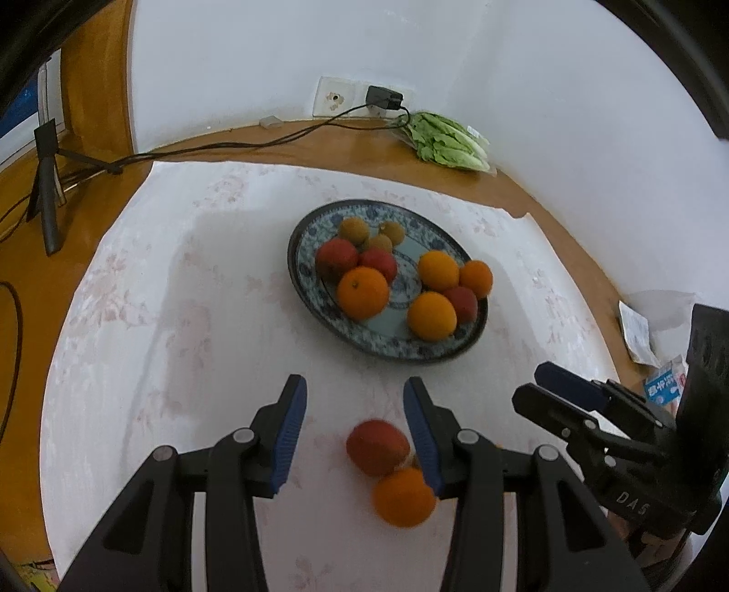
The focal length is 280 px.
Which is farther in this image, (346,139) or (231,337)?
(346,139)

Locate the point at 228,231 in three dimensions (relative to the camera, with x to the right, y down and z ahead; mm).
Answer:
(-109, -70, 221)

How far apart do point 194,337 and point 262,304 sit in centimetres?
5.4

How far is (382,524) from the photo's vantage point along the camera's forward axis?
0.128 m

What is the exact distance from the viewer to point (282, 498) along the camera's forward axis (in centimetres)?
12.5

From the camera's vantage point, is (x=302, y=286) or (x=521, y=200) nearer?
(x=302, y=286)

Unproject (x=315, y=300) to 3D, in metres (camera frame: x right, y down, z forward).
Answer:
(-0.026, -0.007, 0.191)

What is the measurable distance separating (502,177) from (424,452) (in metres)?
0.696

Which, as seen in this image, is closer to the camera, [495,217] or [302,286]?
[302,286]

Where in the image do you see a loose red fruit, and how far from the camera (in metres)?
(377, 446), 0.131 metres

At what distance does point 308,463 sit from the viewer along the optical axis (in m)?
0.140

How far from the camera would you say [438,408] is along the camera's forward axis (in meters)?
0.092

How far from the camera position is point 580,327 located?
28.1 cm

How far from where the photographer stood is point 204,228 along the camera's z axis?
21.6 cm

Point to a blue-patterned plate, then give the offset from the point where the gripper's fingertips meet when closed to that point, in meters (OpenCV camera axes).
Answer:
(310,219), offset (-0.036, -0.113, 0.098)

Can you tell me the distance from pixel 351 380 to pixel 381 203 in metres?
0.183

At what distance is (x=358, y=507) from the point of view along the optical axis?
5.18 inches

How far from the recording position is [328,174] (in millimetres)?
316

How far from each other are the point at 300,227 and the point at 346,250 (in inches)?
1.98
